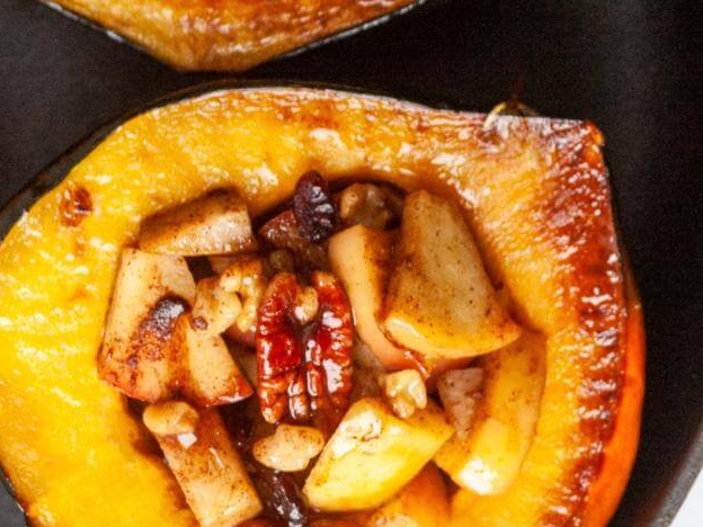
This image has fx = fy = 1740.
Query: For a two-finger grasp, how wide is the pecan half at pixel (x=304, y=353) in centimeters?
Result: 1.7
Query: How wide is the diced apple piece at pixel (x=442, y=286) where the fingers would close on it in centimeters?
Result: 1.9
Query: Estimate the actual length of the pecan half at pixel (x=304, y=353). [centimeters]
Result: 2.7
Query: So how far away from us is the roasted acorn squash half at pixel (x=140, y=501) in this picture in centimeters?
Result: 32.5
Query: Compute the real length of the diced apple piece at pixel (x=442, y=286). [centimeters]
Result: 3.0
